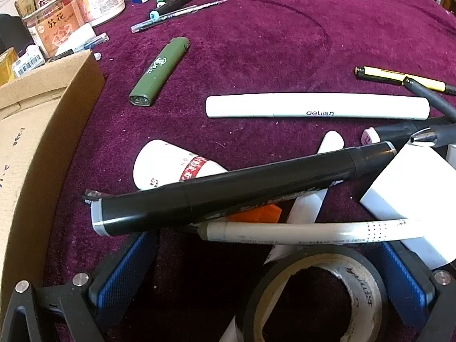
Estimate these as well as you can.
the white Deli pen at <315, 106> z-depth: 15 centimeters.
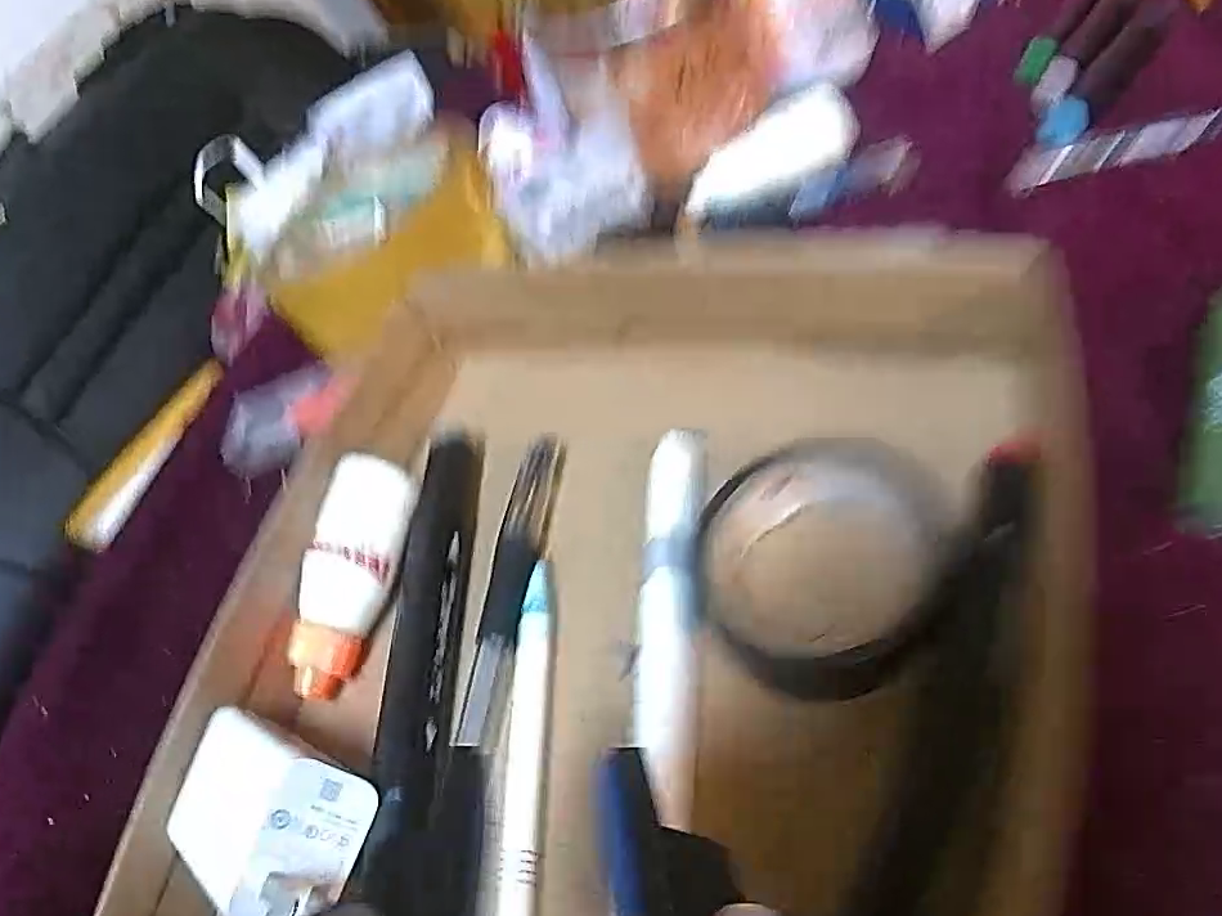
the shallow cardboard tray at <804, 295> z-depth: 19 centimeters.
